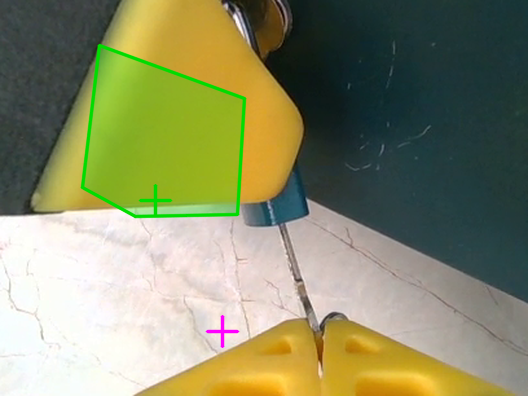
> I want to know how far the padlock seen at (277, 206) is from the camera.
9.0 cm.
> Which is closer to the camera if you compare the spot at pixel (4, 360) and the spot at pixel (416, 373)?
The spot at pixel (416, 373).
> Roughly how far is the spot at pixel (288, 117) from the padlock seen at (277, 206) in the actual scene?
1.7 cm.
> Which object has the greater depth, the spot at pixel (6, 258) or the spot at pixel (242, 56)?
The spot at pixel (6, 258).
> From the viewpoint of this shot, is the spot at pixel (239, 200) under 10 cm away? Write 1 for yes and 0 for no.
1
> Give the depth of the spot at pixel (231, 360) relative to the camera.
7.9 cm.
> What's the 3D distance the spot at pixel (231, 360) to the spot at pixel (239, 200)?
2.4 cm.
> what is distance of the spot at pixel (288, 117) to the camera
8.1 cm.
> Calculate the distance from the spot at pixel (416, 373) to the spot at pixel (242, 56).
5.0 cm.
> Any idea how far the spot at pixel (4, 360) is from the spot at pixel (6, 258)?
4.3 cm.
